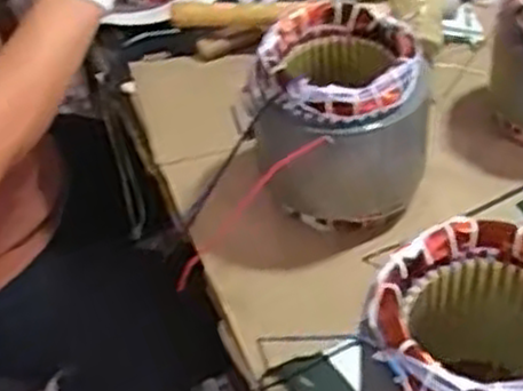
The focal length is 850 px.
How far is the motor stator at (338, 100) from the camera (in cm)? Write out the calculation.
Edges: (323, 1), (323, 228)
Actual size ≈ 20.7 cm
Size in pixels = 228 − 1 = 227 px
Distance = focal length × actual size ÷ size in pixels = 850 × 20.7 ÷ 227 = 77.5 cm
